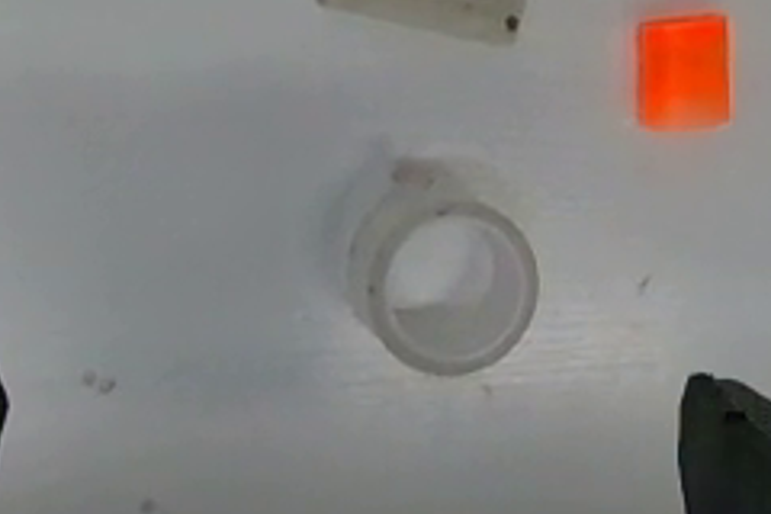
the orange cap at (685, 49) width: 1.0 inches
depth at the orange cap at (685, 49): 14.1 inches
